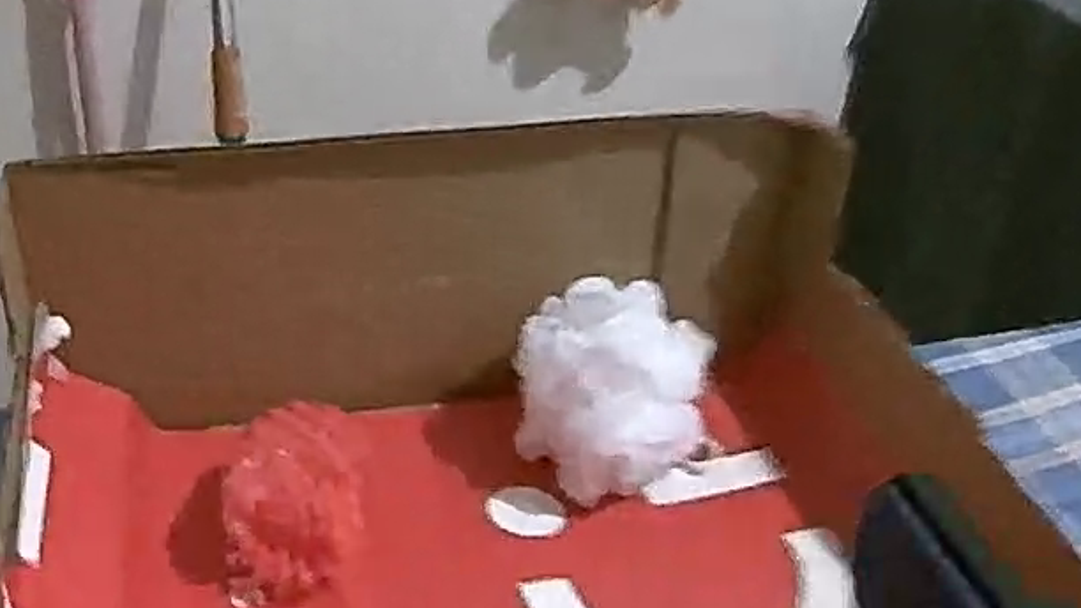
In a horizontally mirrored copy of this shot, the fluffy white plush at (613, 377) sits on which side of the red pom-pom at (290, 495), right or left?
Left.
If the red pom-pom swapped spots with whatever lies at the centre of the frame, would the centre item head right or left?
Left.
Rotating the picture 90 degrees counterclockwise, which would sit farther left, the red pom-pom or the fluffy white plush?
The fluffy white plush.
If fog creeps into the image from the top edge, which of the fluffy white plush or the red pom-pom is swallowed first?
The fluffy white plush.
